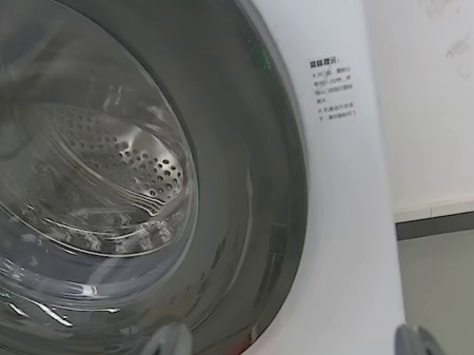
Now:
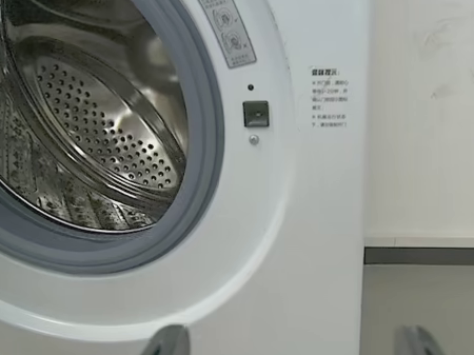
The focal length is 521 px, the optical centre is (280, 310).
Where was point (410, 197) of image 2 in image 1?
[440, 164]
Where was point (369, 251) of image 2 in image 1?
[403, 227]
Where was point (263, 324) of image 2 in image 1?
[304, 327]
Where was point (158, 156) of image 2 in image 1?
[175, 169]
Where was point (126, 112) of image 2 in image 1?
[137, 132]
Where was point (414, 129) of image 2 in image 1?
[433, 92]
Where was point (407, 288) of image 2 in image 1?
[450, 258]
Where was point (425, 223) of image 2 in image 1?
[459, 188]
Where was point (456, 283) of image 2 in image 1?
out of view
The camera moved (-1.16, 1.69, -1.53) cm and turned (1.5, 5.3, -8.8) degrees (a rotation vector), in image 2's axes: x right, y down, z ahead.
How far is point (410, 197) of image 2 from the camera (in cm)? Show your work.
Same point in image 1: (440, 164)
Lens distortion: small
Corrected for the turn = (440, 164) rotated by (-1.5, -5.3, 8.8) degrees = (406, 204)
Parallax in y = 204 - 197 = 7 px, too small to triangulate
Estimated depth ≈ 107.1 cm
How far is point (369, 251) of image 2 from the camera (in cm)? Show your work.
Same point in image 1: (403, 227)
Lens distortion: small
Corrected for the turn = (403, 227) rotated by (-1.5, -5.3, 8.8) degrees = (363, 258)
Parallax in y = 258 - 251 = 7 px, too small to triangulate
Estimated depth ≈ 114.7 cm
